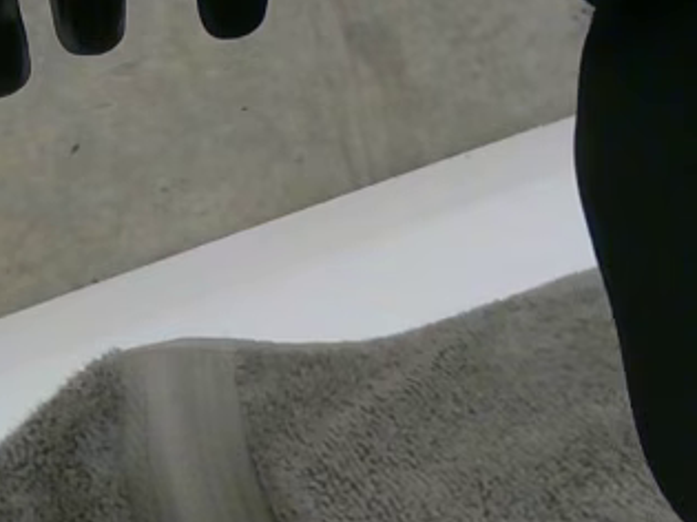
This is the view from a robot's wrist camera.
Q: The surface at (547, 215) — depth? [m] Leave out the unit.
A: 0.543
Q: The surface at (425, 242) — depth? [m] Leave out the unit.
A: 0.547
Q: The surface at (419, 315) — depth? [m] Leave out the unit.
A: 0.442
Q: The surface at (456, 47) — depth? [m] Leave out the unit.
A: 0.717
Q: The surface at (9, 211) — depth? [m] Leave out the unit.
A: 0.622
